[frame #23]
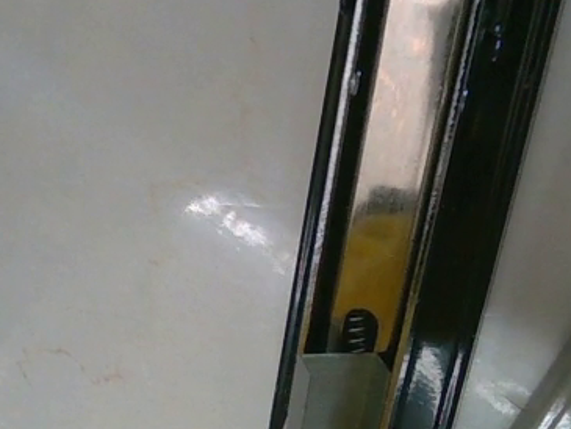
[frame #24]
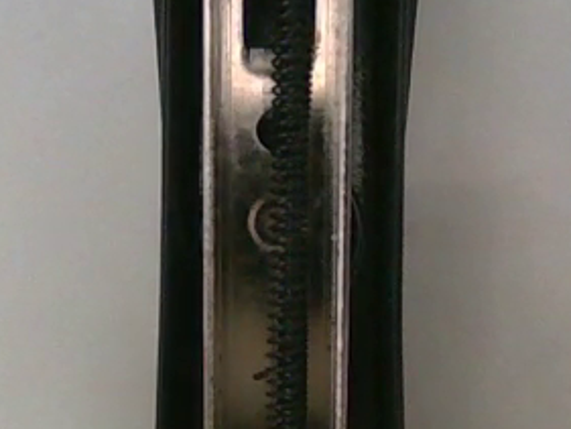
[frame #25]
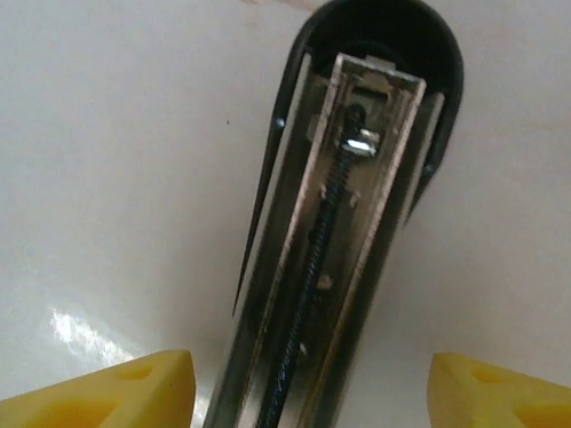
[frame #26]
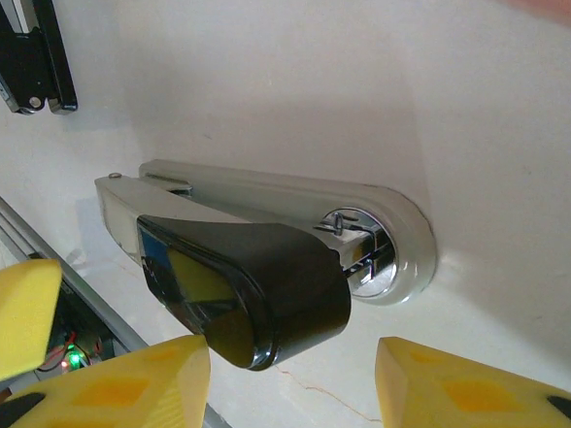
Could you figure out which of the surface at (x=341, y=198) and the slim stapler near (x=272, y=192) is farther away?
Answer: Of the surface at (x=341, y=198) and the slim stapler near (x=272, y=192), the more distant from the viewpoint is the slim stapler near (x=272, y=192).
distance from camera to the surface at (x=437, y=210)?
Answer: The depth of the surface at (x=437, y=210) is 10.3 centimeters.
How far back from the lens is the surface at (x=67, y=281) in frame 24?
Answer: The z-distance from the camera to the surface at (x=67, y=281) in frame 24 is 9.7 centimeters.
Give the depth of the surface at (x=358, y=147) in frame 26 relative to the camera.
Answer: The camera sees the surface at (x=358, y=147) in frame 26 at a depth of 11.4 centimeters.
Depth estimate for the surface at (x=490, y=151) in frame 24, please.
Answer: The depth of the surface at (x=490, y=151) in frame 24 is 9.4 centimeters.
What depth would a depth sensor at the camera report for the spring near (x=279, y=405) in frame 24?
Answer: The z-distance from the camera to the spring near (x=279, y=405) in frame 24 is 6.9 centimeters.
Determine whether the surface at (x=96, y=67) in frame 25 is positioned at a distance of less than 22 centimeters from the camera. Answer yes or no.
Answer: Yes
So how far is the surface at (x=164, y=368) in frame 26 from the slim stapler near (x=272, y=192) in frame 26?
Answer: The slim stapler near (x=272, y=192) in frame 26 lies at a distance from the surface at (x=164, y=368) in frame 26 of about 8.1 centimeters.
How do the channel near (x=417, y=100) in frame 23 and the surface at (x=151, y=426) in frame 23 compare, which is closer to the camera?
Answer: Between the channel near (x=417, y=100) in frame 23 and the surface at (x=151, y=426) in frame 23, the one that comes first in depth is the channel near (x=417, y=100) in frame 23.
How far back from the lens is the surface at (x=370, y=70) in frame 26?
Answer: From the lens, the surface at (x=370, y=70) in frame 26 is about 10.5 centimeters away.
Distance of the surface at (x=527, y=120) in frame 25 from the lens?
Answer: The surface at (x=527, y=120) in frame 25 appears at a camera distance of 9.0 centimeters.
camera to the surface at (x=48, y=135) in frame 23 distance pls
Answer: From where the picture was taken, the surface at (x=48, y=135) in frame 23 is about 14.3 centimeters away.
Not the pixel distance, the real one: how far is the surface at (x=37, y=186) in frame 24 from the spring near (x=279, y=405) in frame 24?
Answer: Straight-line distance, the surface at (x=37, y=186) in frame 24 to the spring near (x=279, y=405) in frame 24: 4.7 centimeters.
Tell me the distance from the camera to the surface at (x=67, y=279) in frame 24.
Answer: The surface at (x=67, y=279) in frame 24 sits 9.7 centimeters from the camera.
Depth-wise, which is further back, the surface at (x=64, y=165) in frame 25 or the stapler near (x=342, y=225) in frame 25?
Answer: Checking the surface at (x=64, y=165) in frame 25 against the stapler near (x=342, y=225) in frame 25, the farther from the camera turns out to be the surface at (x=64, y=165) in frame 25.
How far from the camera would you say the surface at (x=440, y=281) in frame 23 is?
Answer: The z-distance from the camera to the surface at (x=440, y=281) in frame 23 is 10.9 centimeters.
